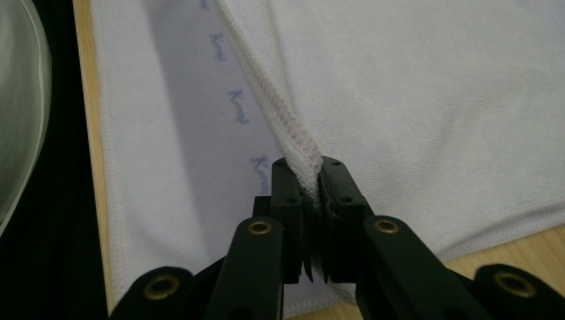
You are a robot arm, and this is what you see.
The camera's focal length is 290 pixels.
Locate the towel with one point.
[412, 86]
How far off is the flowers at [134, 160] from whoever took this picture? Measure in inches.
no flowers in view
